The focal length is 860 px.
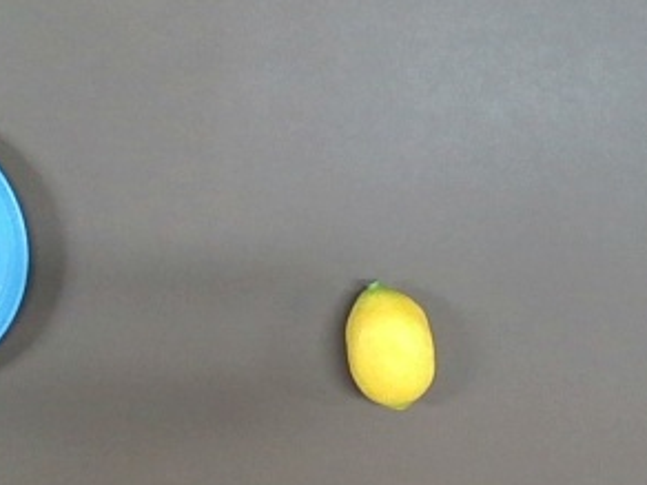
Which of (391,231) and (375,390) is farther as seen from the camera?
(391,231)

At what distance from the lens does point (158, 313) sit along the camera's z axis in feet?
2.076

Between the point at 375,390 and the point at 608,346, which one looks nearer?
the point at 375,390

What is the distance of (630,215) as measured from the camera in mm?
611

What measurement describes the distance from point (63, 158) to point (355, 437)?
0.962 ft

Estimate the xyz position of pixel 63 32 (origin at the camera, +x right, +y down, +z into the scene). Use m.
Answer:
(-0.180, -0.145, 0.613)

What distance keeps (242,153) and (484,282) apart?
0.645ft

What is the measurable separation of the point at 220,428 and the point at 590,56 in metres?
0.380

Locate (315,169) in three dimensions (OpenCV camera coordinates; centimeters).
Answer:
(-0.5, -5.1, 61.7)

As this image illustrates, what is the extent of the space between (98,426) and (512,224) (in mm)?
342

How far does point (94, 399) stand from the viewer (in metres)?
0.642

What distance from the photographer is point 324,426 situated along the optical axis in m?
0.637

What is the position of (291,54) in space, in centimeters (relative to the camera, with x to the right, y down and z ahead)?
(-2.2, -13.0, 60.8)

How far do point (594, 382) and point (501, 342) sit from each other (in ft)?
0.252

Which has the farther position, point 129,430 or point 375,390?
point 129,430

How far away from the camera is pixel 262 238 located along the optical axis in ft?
2.045

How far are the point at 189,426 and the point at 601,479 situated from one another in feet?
1.033

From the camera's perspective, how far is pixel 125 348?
2.088 feet

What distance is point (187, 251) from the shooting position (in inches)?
24.68

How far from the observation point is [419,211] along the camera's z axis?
61.7cm

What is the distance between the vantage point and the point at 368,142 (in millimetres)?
613
